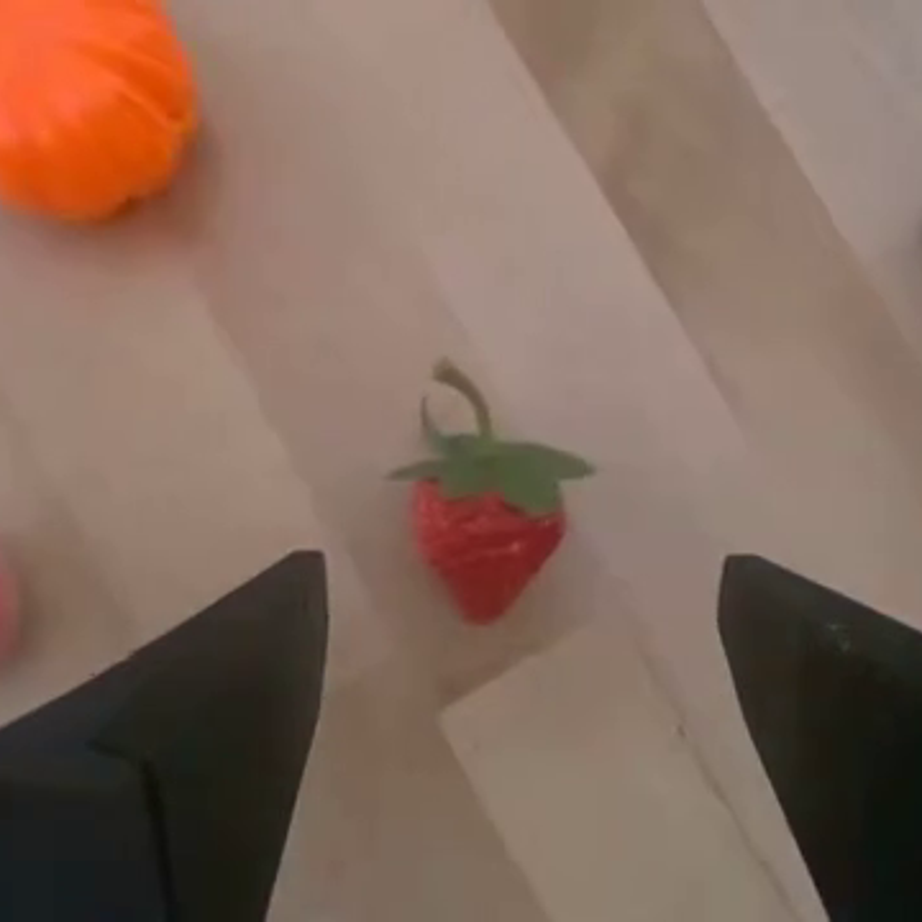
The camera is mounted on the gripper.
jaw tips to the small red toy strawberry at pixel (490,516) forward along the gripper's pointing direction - 4.9 centimetres
